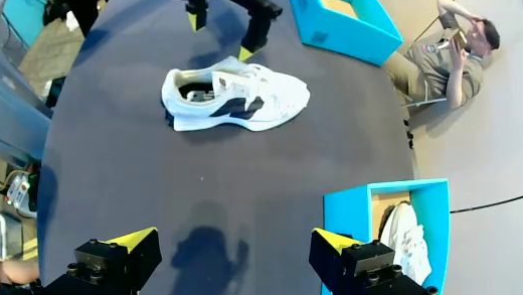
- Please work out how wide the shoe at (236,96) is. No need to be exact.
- Around 13cm.
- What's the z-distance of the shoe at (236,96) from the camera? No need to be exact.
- Around 34cm.
